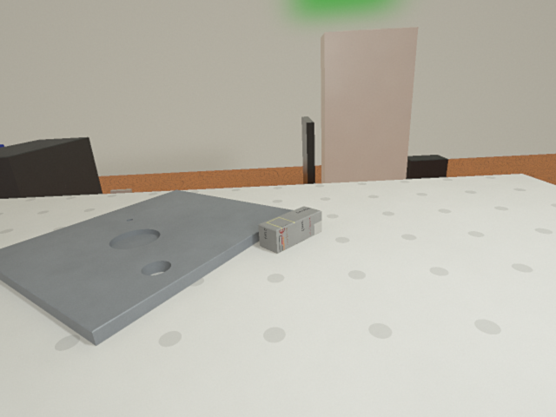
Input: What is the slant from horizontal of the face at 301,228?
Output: roughly 90 deg
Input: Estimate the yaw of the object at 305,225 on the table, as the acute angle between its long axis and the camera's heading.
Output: roughly 47 deg
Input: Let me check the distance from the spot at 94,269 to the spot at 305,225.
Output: roughly 6 inches
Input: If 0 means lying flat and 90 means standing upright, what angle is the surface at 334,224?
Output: roughly 0 deg
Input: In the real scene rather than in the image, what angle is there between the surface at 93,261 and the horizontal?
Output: roughly 0 deg
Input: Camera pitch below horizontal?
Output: roughly 20 deg
